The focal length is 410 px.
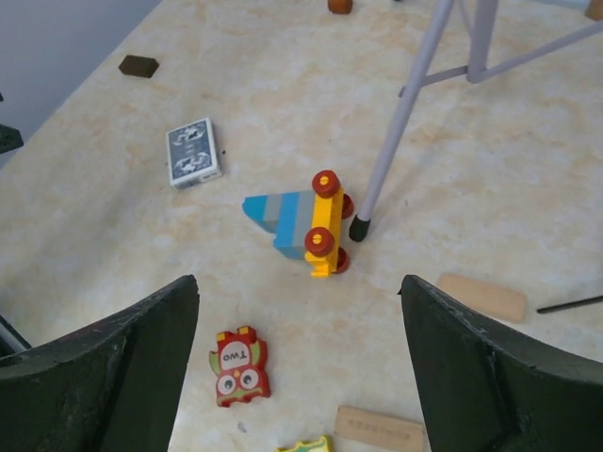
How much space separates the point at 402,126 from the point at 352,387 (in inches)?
9.54

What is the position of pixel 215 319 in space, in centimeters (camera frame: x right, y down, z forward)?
(-9.2, 10.0, 43.7)

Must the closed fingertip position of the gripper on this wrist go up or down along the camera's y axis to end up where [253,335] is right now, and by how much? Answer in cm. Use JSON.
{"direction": "down", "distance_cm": 8.8}

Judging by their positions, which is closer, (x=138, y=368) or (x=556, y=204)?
(x=138, y=368)

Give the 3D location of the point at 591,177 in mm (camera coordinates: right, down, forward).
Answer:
(295, -49, 405)

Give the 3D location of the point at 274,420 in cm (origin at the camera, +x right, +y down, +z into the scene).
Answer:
(-2.5, 18.1, 37.7)

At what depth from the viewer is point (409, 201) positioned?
443 mm

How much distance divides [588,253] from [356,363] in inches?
9.50

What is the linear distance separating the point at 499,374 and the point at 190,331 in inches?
3.94

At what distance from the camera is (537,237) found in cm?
39.2

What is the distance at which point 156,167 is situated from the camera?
1.827 feet

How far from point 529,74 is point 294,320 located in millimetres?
398

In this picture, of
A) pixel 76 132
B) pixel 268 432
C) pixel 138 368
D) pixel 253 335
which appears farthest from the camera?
pixel 76 132

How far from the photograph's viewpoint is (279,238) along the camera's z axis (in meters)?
0.416

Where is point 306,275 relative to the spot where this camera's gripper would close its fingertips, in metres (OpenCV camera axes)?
(0.006, 0.031, 0.285)

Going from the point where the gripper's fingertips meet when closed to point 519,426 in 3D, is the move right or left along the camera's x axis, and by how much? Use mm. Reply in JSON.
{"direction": "right", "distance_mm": 38}

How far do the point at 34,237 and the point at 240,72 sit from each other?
1.204 ft

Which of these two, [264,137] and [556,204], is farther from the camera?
[264,137]

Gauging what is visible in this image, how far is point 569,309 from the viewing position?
1.172ft

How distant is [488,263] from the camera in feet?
1.290

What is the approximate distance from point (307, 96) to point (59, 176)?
37.7 cm

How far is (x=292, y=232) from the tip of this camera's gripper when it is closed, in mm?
264

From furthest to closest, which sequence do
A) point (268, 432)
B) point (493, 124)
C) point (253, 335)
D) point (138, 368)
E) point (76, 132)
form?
point (76, 132) > point (493, 124) > point (253, 335) > point (268, 432) > point (138, 368)

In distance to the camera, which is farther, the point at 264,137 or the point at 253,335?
the point at 264,137

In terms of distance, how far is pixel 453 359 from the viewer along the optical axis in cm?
9.7

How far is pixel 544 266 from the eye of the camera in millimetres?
379

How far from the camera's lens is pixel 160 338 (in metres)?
0.110
